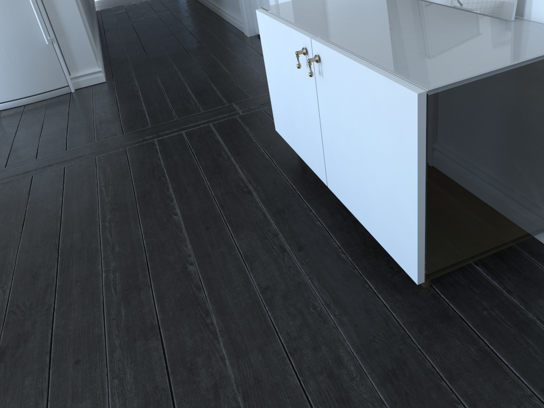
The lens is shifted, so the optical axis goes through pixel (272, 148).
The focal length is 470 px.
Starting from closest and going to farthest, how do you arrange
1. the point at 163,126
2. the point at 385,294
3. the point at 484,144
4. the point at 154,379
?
the point at 154,379 < the point at 385,294 < the point at 163,126 < the point at 484,144

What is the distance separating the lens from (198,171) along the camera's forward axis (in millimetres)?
2376

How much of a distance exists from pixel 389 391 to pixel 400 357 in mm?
108

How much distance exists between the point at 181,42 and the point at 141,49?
409 millimetres

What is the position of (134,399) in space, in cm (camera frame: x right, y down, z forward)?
(-39, 71, 132)

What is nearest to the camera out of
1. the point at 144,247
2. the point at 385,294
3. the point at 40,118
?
the point at 385,294

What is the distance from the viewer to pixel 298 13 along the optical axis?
5.10 metres

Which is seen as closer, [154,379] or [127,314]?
[154,379]

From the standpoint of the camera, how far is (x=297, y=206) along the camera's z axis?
1998 mm

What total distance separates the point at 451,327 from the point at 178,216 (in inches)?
46.9

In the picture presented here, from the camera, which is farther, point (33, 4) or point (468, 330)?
point (33, 4)

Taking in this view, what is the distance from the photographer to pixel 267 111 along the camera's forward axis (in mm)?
2889

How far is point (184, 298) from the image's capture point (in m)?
1.63

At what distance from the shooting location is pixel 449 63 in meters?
7.77

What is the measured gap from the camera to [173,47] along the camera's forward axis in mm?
4529

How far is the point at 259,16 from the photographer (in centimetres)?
207

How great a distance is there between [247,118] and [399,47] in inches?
199

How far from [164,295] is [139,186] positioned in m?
0.81

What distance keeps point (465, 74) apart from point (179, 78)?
234 inches

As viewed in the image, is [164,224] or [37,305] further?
[164,224]

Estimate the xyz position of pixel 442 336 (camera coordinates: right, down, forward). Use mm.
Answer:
(491, 542, 1350)

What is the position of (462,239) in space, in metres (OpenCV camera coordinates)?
(3.56, 1.71, 8.74)

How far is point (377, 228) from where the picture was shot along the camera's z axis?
1530 mm
